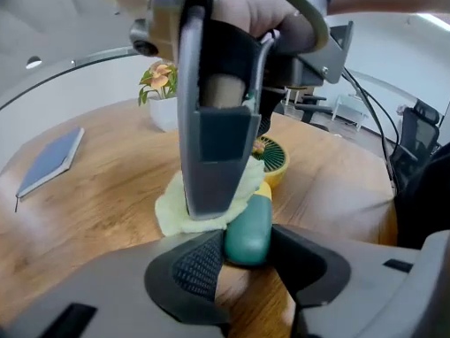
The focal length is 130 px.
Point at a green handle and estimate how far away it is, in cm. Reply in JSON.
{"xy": [247, 236], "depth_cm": 8.0}
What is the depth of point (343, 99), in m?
2.968
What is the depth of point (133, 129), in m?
0.252
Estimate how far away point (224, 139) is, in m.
0.063
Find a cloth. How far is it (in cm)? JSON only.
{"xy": [173, 213], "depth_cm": 9.6}
